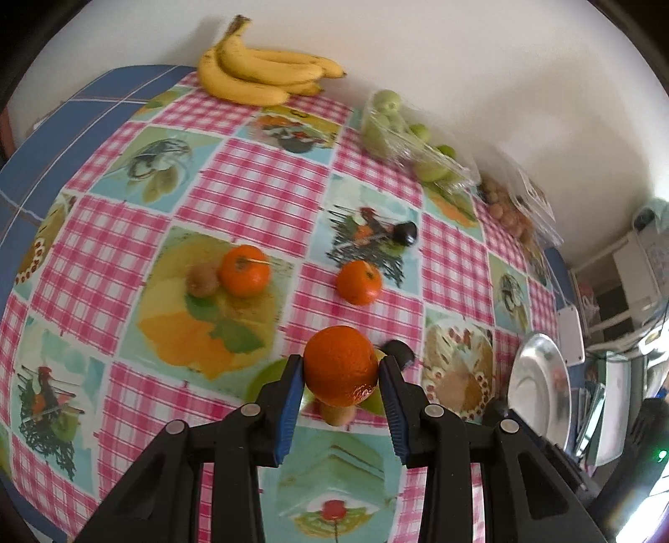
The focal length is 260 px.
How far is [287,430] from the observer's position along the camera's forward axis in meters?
0.074

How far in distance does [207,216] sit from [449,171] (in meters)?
0.302

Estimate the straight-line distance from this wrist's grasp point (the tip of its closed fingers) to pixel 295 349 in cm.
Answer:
6.6

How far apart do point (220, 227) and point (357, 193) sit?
152 mm

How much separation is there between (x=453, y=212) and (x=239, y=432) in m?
0.369

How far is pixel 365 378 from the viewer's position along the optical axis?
0.354 ft

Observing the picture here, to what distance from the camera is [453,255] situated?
0.298m

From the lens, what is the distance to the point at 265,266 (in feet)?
0.567

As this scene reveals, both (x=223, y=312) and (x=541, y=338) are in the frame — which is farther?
(x=541, y=338)

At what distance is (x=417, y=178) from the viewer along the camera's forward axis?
12.92 inches

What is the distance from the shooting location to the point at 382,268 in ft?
0.811

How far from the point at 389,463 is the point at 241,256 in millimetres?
199

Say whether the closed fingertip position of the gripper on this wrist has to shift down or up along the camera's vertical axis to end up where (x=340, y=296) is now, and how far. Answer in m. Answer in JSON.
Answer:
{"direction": "up", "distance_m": 0.032}

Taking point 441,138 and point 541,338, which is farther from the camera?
point 441,138

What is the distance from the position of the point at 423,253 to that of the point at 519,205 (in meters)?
0.217

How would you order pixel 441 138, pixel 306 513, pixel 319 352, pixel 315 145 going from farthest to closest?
pixel 441 138, pixel 315 145, pixel 306 513, pixel 319 352

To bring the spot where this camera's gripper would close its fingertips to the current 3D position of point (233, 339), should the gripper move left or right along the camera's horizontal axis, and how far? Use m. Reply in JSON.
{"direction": "left", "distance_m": 0.076}

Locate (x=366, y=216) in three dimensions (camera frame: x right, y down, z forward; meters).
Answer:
(0.029, -0.083, 0.264)

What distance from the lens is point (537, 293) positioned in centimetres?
37.0

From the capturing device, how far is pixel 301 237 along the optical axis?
0.224 metres

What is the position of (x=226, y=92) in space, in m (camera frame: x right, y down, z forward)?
(-0.153, -0.275, 0.246)

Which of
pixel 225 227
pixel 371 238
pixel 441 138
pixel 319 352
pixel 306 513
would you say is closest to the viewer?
pixel 319 352

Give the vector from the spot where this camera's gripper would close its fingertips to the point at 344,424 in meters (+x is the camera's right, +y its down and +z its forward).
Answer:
(0.005, 0.065, 0.049)

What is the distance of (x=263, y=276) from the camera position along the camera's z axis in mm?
173

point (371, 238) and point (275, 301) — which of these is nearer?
point (275, 301)

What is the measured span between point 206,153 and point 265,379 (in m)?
0.234

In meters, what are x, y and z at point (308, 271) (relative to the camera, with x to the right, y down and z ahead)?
(-0.025, -0.019, 0.216)
